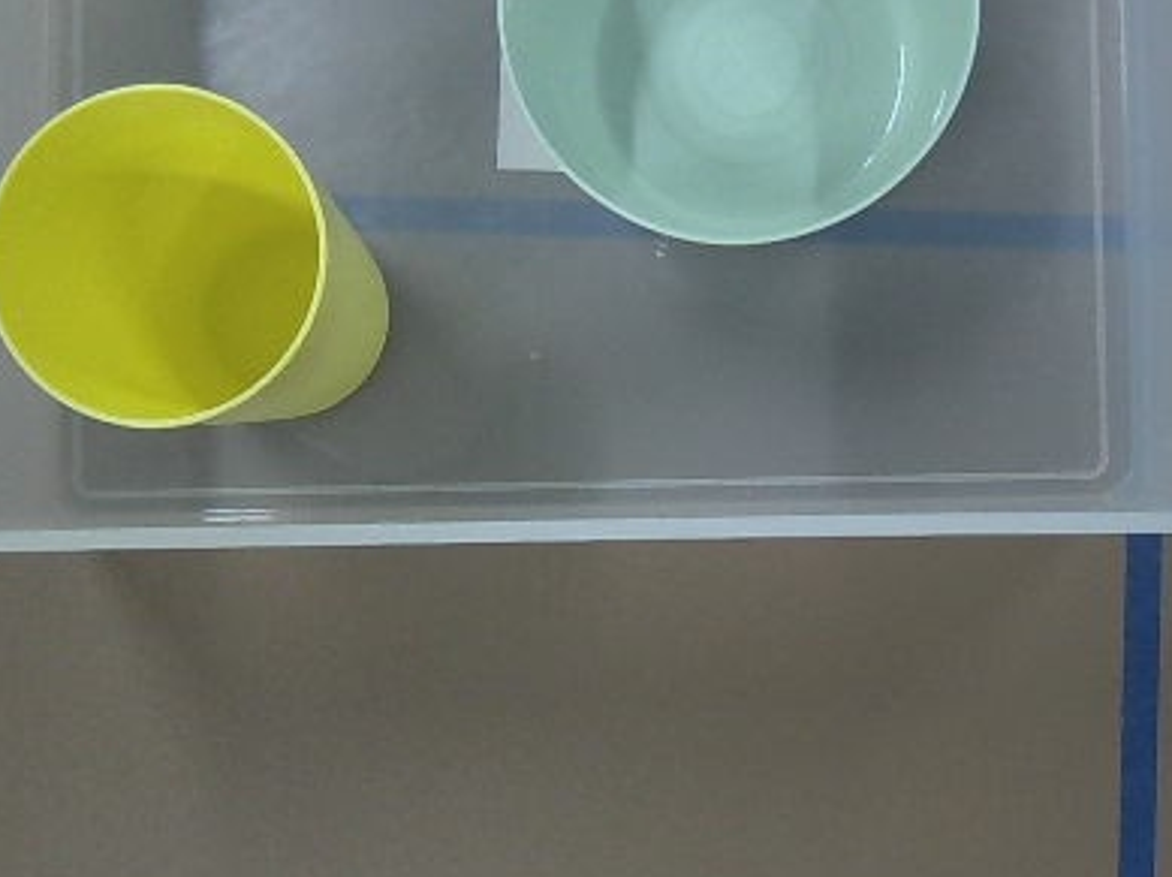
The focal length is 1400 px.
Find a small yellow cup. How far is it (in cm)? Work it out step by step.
Position in the image: (176, 275)
Edges: (172, 86), (193, 423)
Size in the image = √((193 - 172)² + (423 - 86)²) = 338 px
Actual size ≈ 8.4 cm
Depth = focal length × actual size / size in the image = 1400 × 8.4 / 338 = 34.8 cm
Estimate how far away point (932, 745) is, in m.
0.383
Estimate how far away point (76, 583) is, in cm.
38.8
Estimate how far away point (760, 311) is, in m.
0.388
